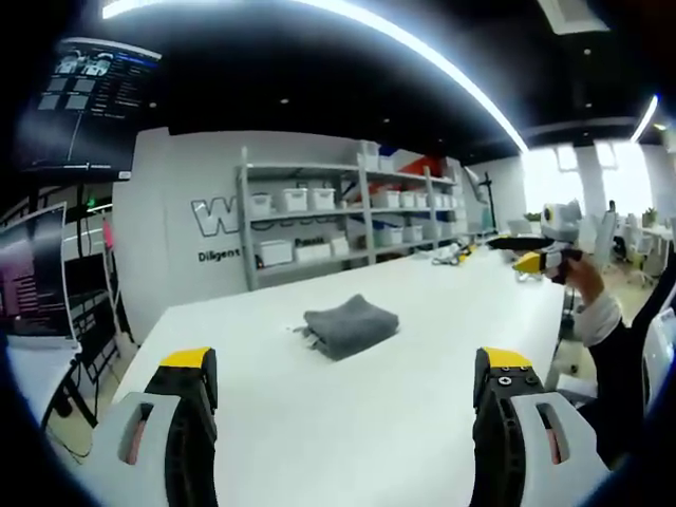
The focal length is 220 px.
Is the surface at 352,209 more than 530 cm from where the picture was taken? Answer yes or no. no
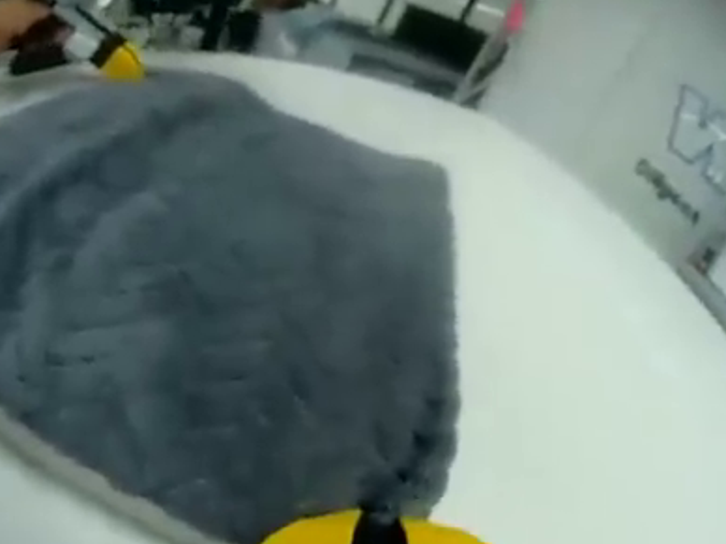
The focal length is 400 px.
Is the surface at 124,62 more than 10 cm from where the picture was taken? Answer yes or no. yes
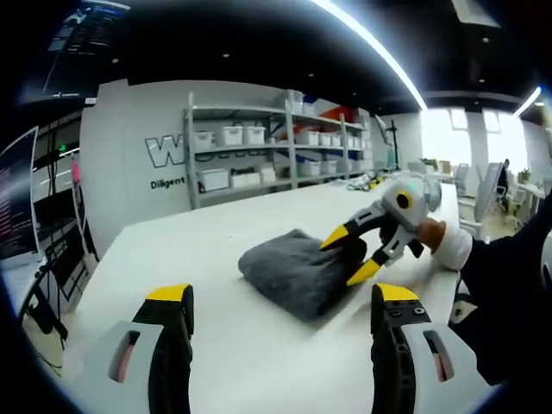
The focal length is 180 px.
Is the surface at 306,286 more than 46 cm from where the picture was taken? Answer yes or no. no
